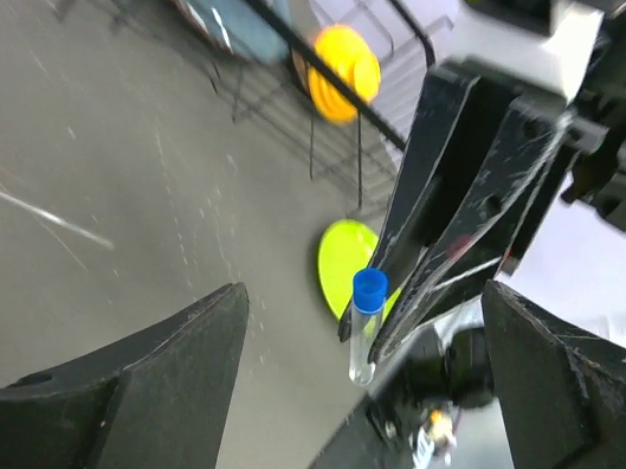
Depth-wise, along the approach, the blue-capped tube at <370, 281> lies in front of the fingers by 1.5cm.
